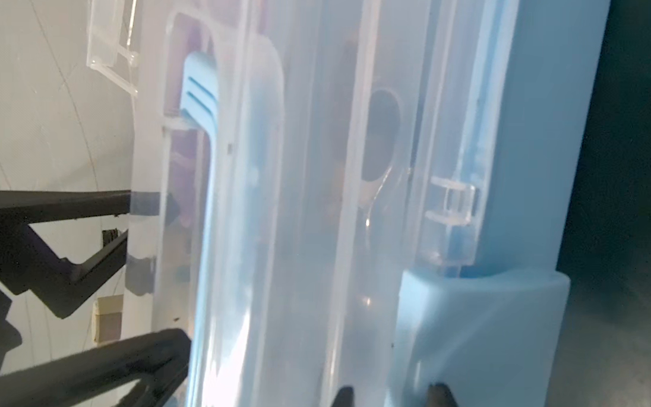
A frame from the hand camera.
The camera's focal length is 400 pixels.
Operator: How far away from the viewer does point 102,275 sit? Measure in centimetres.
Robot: approx. 21.5 cm
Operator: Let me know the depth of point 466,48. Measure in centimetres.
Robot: approx. 9.3 cm
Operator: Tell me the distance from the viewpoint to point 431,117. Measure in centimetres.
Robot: approx. 10.1 cm
